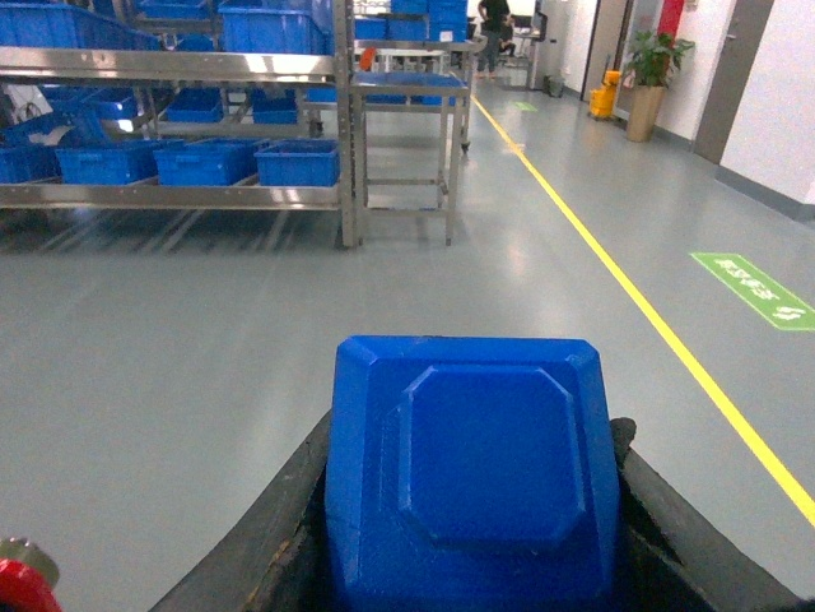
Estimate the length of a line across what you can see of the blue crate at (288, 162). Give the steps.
Actual size ≈ 35.1 cm
Edges: (257, 162), (338, 162)
Apparent size = 338 - 257 = 81 px
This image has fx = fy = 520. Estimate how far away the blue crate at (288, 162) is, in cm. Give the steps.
Distance from the camera = focal length · actual size / apparent size = 520 · 35.1 / 81 = 225.3 cm
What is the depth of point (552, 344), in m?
0.080
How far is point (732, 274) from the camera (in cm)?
250.8
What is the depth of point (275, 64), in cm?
202.8
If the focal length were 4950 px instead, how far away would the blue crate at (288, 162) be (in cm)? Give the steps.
Distance from the camera = focal length · actual size / apparent size = 4950 · 35.1 / 81 = 2145.0 cm
